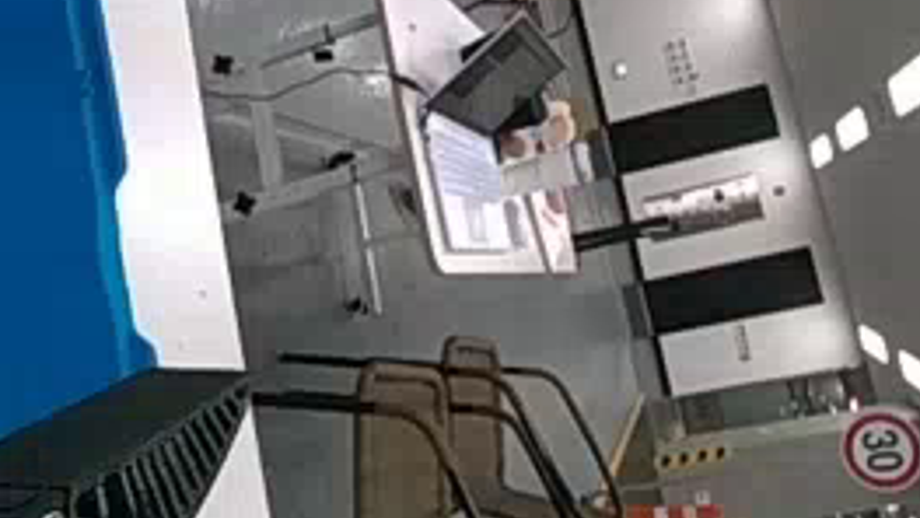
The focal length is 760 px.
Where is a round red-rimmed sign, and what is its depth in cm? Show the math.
Pixel: (883, 446)
Opposite edges: (883, 414), (883, 491)
Apparent size = 491 − 414 = 77 px
Real size ≈ 45.8 cm
Depth = focal length × real size ÷ apparent size = 760 × 45.8 ÷ 77 = 452.1 cm
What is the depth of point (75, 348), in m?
0.361
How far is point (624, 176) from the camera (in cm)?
866.6
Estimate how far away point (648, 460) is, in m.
7.763
